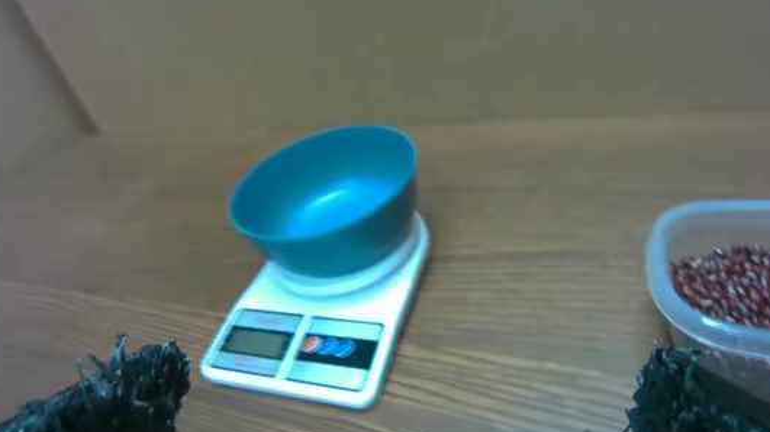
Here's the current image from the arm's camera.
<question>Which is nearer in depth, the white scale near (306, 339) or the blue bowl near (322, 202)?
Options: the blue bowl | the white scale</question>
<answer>the white scale</answer>
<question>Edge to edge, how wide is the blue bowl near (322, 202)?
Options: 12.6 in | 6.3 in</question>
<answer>6.3 in</answer>
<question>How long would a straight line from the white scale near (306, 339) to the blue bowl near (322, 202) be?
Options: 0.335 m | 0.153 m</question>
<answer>0.153 m</answer>
